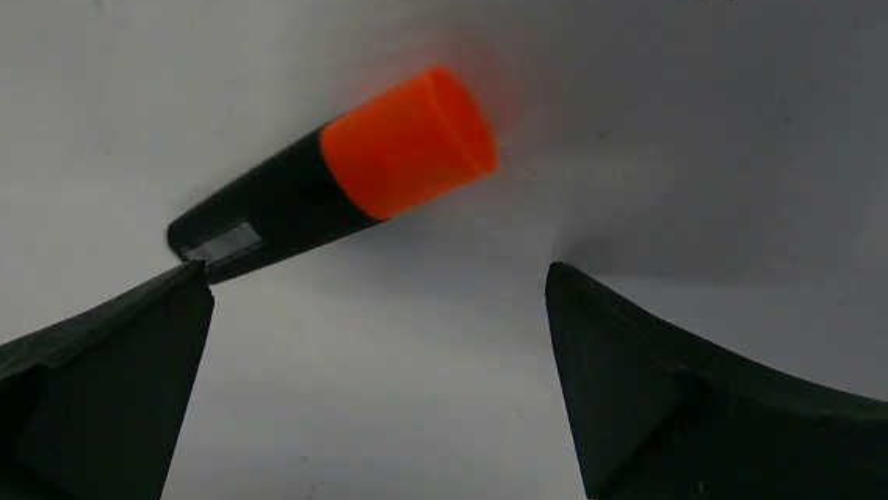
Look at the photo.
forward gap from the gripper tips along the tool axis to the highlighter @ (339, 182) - 1.3 cm
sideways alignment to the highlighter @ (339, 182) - 0.8 cm left
